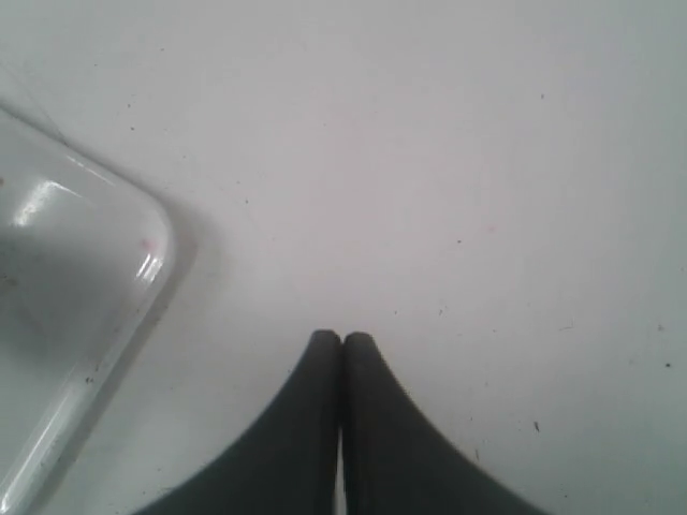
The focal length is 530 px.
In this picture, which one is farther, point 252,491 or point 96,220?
point 96,220

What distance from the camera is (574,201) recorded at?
0.290 meters

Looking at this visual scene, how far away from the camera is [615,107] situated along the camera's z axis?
0.297 meters

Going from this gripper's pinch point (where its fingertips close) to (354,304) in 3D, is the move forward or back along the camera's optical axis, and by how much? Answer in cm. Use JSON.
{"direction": "forward", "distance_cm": 16.3}

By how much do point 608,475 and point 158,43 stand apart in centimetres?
33.4

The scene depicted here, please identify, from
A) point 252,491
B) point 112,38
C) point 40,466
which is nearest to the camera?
point 252,491

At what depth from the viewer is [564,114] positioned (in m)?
0.296

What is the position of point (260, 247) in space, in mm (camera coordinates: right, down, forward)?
(-44, 7, 287)

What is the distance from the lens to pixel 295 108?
297mm

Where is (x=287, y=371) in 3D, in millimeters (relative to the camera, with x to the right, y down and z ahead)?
(-29, 72, 280)

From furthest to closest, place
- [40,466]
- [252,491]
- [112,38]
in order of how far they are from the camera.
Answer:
[112,38] > [40,466] > [252,491]

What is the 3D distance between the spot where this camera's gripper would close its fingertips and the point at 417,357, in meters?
0.168

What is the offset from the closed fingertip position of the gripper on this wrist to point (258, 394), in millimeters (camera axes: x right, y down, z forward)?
(-43, 52, 158)

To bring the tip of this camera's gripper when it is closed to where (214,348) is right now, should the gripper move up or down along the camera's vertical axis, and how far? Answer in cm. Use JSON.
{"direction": "down", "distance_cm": 2.8}

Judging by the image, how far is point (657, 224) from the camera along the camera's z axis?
11.36 inches

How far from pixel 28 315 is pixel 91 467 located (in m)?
0.085

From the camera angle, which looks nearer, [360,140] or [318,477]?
[318,477]

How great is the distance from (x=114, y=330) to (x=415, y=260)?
0.164 m

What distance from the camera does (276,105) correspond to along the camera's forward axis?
29.7cm

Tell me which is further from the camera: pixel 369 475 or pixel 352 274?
pixel 352 274

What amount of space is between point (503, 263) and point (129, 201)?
20.4 cm

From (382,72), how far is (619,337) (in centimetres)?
19.2

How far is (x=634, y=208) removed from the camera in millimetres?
290

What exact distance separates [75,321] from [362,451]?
0.251 m

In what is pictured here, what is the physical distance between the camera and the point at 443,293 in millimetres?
284

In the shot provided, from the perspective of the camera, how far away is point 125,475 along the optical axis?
0.899 feet

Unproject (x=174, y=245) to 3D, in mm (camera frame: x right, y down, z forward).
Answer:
(-89, 6, 284)
